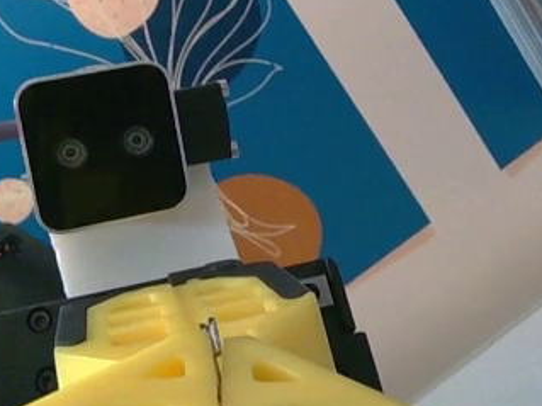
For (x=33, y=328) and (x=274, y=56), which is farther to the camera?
(x=274, y=56)

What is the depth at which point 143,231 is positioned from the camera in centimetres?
18.1

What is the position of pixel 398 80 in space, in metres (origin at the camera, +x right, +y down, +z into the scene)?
(0.148, -0.144, 0.785)

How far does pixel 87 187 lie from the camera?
0.175m

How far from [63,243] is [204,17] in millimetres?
587

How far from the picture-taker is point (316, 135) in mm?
773

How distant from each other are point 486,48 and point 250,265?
721mm

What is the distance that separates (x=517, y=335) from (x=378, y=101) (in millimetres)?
302

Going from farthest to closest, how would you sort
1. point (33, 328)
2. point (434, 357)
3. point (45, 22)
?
point (434, 357), point (45, 22), point (33, 328)

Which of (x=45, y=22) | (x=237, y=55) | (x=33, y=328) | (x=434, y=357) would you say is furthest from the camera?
(x=434, y=357)

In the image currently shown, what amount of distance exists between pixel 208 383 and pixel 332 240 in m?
0.724

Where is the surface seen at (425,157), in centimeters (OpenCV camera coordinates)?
(18.2, -5.6, 80.8)

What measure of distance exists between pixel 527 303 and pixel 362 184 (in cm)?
26.6

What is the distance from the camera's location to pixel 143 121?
0.178m

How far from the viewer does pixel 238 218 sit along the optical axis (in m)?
0.767

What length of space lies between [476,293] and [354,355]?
2.325 ft

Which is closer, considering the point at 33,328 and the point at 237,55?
the point at 33,328

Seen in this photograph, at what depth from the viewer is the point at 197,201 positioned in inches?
7.31

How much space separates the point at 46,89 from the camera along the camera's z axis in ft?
0.554

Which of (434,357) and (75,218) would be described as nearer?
(75,218)

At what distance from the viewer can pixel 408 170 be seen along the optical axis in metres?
0.806

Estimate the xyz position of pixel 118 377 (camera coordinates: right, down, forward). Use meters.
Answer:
(-0.018, 0.020, 0.079)

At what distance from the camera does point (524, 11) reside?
0.779 metres
